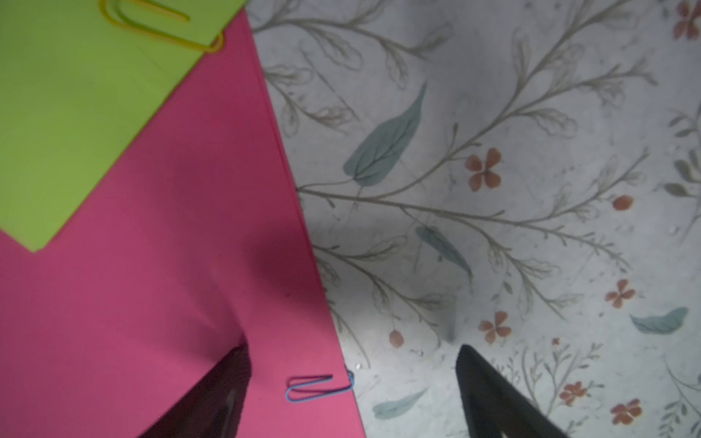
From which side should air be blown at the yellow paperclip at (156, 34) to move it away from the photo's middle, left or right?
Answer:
Right
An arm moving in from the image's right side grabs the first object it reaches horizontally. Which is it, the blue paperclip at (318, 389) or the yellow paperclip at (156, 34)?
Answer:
The blue paperclip
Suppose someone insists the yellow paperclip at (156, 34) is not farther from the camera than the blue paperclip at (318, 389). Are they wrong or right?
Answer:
Right
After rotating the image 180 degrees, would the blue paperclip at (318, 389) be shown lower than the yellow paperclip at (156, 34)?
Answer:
No
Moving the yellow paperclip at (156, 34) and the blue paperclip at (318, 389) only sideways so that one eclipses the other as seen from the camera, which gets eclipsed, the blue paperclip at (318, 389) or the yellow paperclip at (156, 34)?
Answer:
The blue paperclip
